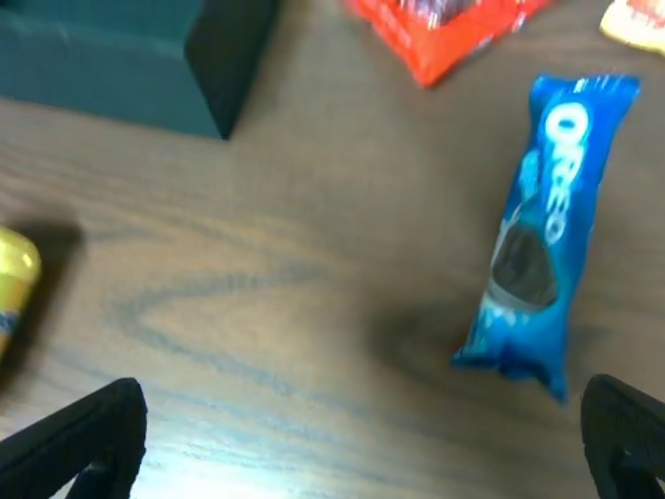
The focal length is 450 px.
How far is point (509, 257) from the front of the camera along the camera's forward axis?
21.3cm

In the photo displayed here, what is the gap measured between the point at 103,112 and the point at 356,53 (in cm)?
16.6

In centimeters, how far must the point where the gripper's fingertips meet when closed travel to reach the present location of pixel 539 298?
13.9

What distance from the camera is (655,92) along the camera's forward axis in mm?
286

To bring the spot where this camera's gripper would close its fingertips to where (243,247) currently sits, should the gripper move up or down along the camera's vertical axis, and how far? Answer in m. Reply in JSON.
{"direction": "up", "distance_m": 0.036}

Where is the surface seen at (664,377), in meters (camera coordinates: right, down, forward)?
(0.175, 0.068, 0.226)

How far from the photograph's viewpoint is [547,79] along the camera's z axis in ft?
0.90

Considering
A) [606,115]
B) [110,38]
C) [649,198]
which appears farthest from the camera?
[649,198]

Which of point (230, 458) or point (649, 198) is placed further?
point (649, 198)

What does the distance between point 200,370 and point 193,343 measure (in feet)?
0.05

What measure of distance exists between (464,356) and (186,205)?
0.582 feet

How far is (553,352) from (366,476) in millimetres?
107

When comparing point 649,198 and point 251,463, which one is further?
point 649,198

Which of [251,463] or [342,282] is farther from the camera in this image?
[342,282]

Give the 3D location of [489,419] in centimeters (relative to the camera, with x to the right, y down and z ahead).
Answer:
(8.0, 8.6, 22.3)

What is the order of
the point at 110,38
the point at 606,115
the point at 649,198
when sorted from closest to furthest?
the point at 110,38 → the point at 606,115 → the point at 649,198

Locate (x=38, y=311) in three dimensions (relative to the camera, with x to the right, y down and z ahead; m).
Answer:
(-0.159, 0.033, 0.251)

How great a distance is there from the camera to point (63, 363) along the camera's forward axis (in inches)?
9.48

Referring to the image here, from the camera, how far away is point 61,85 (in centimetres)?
25.8

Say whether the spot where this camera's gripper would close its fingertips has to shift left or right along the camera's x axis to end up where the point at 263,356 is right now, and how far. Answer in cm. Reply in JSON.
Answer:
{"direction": "left", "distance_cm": 4.1}

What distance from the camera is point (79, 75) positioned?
0.24 m

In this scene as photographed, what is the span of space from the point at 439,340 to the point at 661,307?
127 millimetres

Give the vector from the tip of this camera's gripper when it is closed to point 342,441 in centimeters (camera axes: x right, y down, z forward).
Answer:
(0.0, 6.1, 12.8)

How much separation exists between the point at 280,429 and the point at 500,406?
0.11 metres

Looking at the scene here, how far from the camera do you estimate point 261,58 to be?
0.30 meters

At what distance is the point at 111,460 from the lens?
0.09 metres

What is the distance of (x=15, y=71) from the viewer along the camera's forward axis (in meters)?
0.25
